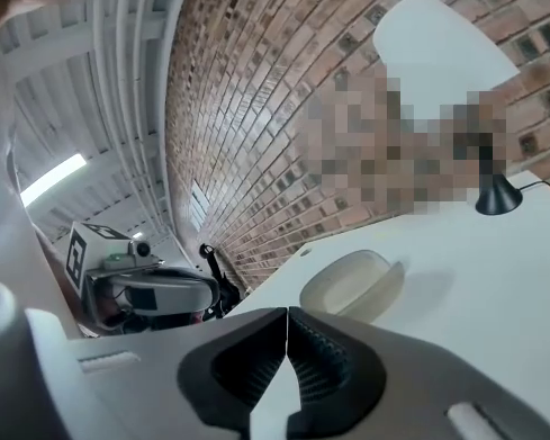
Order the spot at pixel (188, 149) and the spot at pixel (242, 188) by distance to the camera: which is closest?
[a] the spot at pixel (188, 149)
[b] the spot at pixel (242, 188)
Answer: b
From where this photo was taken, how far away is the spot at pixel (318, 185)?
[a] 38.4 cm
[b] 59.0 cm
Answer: b
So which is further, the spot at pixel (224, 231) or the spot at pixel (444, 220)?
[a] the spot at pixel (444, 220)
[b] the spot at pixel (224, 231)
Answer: b
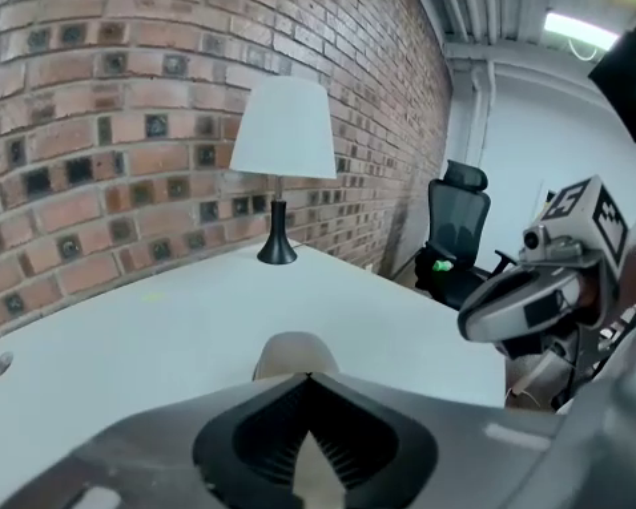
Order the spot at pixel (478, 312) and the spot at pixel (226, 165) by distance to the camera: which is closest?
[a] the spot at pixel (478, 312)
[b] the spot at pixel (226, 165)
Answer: a
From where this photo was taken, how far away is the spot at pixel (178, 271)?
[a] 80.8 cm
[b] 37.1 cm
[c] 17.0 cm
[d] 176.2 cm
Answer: b
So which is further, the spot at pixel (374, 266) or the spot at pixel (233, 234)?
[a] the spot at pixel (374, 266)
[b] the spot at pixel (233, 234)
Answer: a
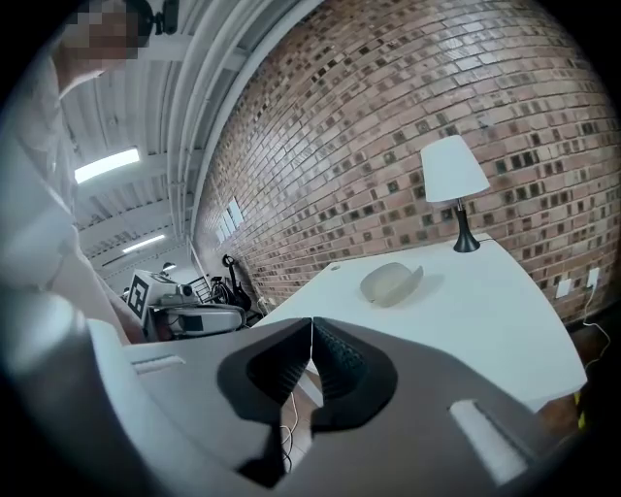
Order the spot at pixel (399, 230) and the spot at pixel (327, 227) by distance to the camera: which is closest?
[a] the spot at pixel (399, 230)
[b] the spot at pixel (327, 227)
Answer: a
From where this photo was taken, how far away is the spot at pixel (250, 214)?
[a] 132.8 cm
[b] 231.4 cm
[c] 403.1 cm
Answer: a
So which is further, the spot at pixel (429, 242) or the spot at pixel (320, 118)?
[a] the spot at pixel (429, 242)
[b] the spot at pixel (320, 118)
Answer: b
